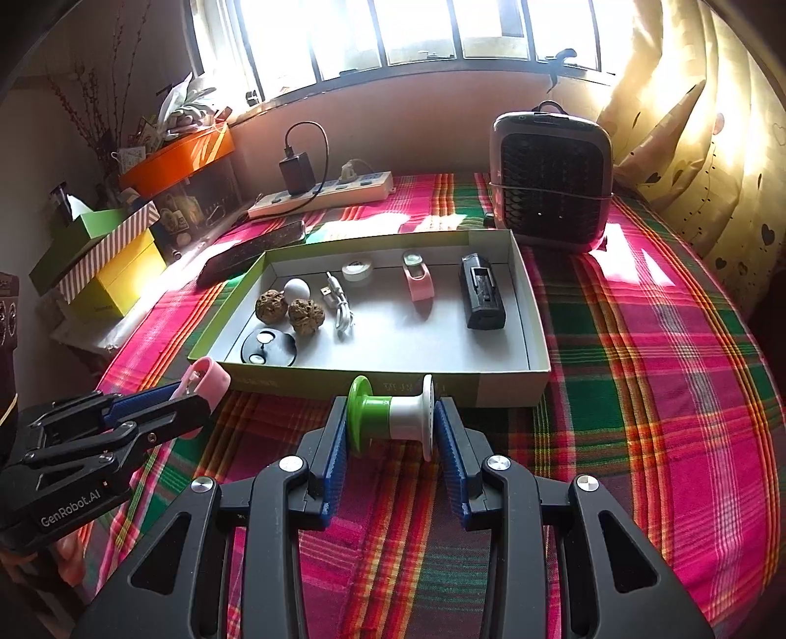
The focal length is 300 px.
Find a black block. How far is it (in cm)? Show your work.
Location: (482, 295)
Edges: (463, 294), (498, 289)
Size in the image = sqrt((498 - 463)**2 + (294 - 289)**2) = 35 px
Actual size ~ 2.5 cm
Distance from the camera = focal length * actual size / size in the image = 300 * 2.5 / 35 = 21.4 cm
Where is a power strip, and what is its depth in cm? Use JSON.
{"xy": [323, 193], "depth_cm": 43.1}
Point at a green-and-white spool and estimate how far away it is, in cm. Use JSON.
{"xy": [393, 410], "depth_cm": 10.4}
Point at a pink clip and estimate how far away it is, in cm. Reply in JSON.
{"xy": [417, 280], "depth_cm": 22.6}
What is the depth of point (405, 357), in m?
0.202
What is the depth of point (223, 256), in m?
0.374
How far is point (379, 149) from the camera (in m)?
0.514
